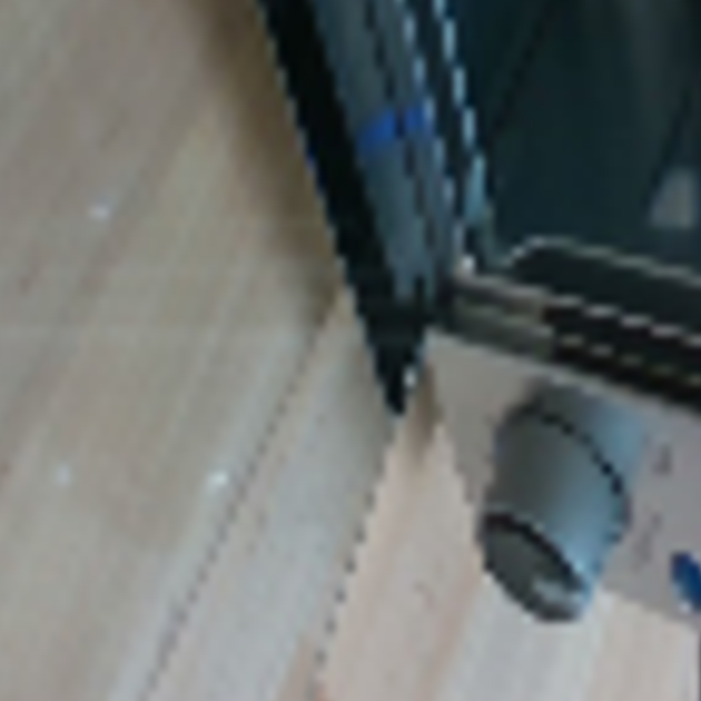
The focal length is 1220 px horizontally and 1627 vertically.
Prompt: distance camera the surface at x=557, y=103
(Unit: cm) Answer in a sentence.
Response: The depth is 31.1 centimetres.

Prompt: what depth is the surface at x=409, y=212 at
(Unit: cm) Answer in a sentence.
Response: I'd estimate 28.4 centimetres.

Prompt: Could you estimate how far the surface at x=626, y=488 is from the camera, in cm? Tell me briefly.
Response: Around 29.8 centimetres.

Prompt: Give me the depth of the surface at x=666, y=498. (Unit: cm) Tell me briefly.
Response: Approximately 29.2 centimetres.

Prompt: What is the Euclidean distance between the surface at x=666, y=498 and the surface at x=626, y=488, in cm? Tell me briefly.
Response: Just about 1.0 centimetres.

